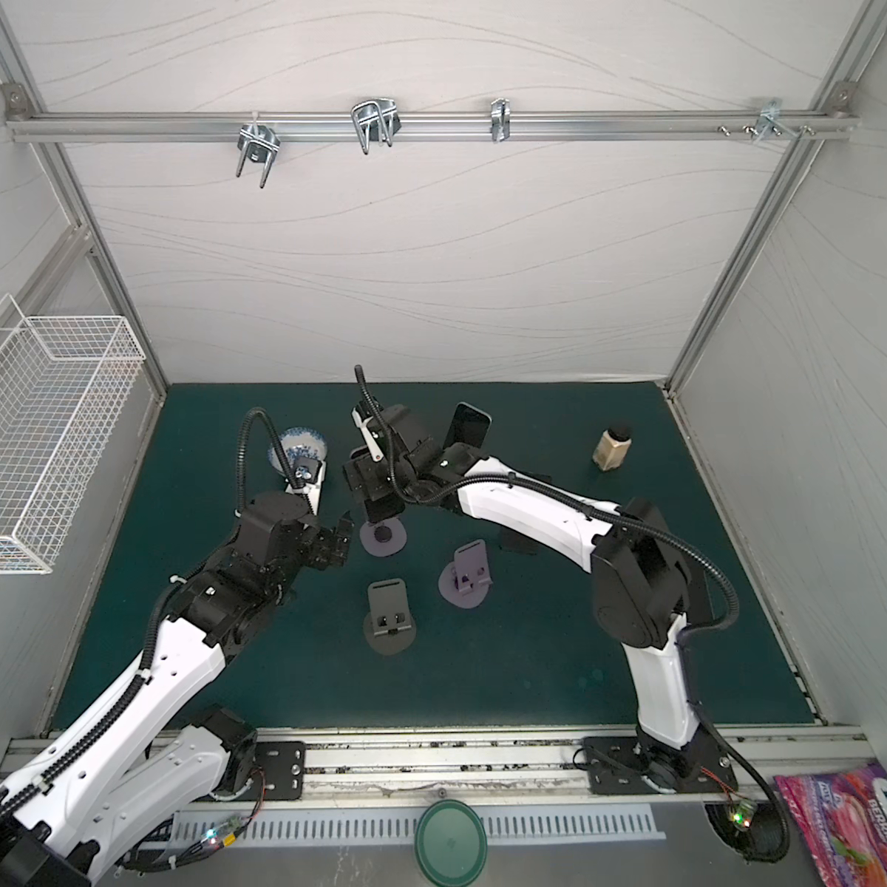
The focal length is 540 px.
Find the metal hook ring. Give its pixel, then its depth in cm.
(499, 127), 79.7 cm
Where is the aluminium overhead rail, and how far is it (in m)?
(409, 125), 0.802 m
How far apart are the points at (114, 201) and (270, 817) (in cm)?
99.0
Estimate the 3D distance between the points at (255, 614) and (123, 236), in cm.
78.5
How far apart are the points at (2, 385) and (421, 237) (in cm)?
69.7
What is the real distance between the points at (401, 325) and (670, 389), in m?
0.658
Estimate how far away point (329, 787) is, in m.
0.742
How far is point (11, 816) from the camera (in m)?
0.390
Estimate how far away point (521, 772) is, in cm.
76.4
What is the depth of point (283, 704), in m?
0.823
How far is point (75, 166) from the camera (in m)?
0.890
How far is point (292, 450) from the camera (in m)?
1.104
